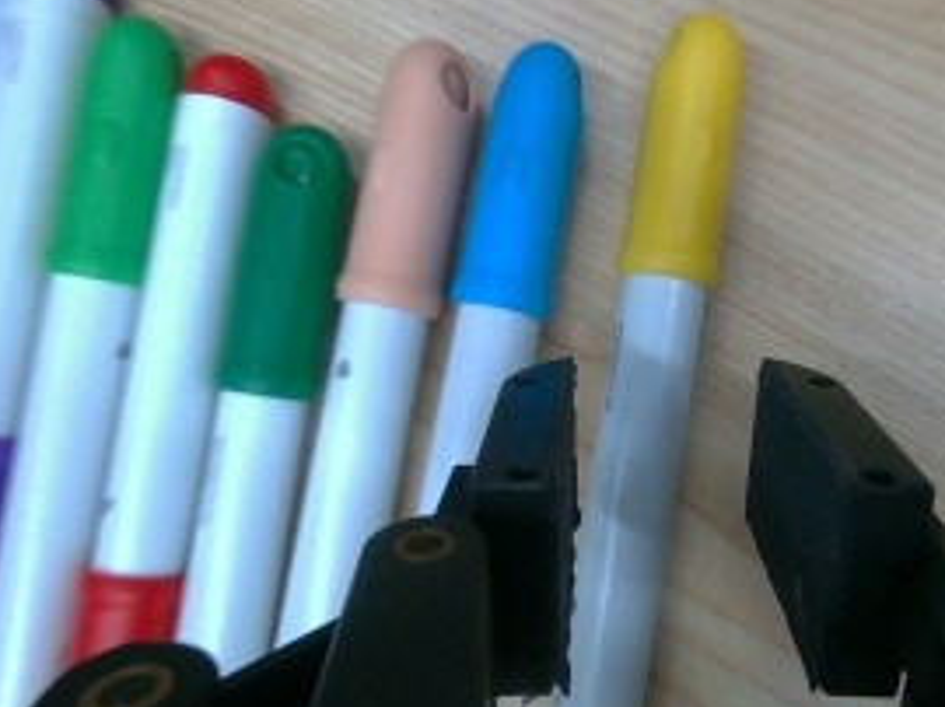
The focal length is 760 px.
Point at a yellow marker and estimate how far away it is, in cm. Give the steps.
Position in the image: (638, 407)
Endpoints: (603, 408), (686, 421)
Span in pixels = √((686 − 603)² + (421 − 408)²) = 84 px
Physical span ≈ 1.4 cm
Distance = focal length × physical span ÷ span in pixels = 760 × 1.4 ÷ 84 = 12.7 cm
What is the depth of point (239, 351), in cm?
12.6
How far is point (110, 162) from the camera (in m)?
0.128
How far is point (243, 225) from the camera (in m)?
0.131
